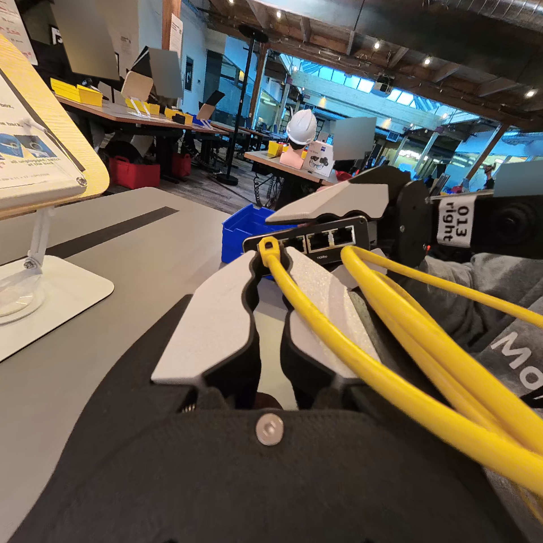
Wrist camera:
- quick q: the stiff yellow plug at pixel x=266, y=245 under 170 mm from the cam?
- Yep.
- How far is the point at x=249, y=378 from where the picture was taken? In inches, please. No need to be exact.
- 3 in.
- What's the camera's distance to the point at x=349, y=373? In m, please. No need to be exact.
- 0.06 m.
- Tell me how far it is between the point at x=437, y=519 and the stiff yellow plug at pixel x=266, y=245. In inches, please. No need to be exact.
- 4 in.
